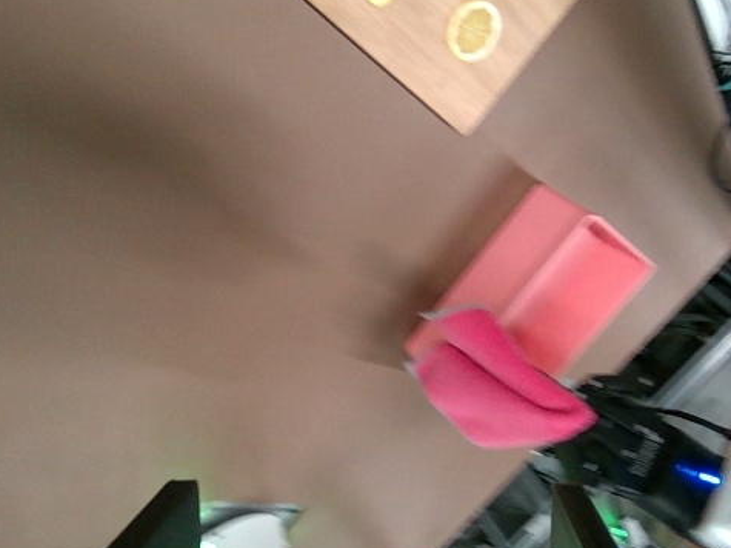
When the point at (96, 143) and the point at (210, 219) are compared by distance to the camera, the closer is the point at (96, 143).
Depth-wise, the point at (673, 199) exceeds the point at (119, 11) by 55cm.
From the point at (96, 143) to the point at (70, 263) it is 12cm.
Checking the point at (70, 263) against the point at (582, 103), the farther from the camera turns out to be the point at (582, 103).
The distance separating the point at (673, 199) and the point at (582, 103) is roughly 38cm.
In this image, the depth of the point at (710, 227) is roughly 113cm.
